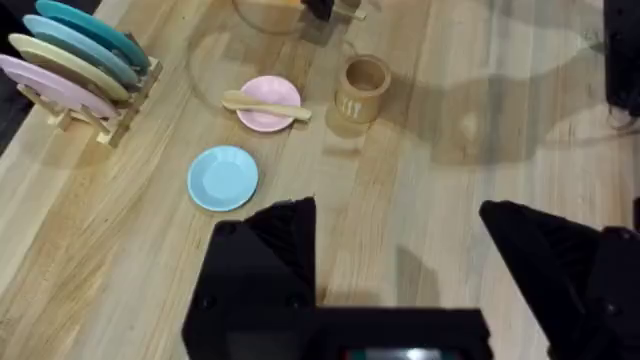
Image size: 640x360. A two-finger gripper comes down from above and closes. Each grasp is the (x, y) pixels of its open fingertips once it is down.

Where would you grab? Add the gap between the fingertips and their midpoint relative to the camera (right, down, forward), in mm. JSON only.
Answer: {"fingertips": [[330, 84], [393, 97]], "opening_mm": 77, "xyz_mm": [53, -110, 433]}

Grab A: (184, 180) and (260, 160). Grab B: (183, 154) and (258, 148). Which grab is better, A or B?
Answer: A

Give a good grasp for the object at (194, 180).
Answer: [[188, 200], [259, 161]]

